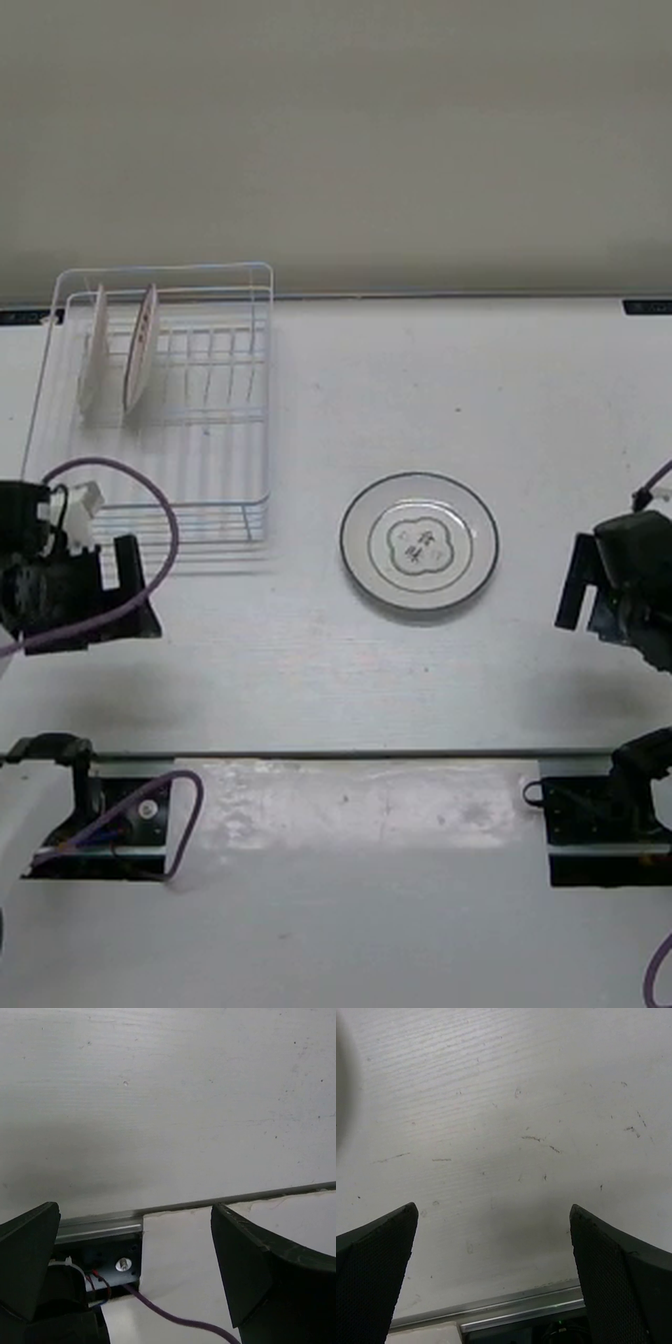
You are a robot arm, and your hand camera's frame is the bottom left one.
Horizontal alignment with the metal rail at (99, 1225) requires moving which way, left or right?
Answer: Left.
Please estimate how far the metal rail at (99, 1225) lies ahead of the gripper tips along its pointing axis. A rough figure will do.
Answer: 7 cm.
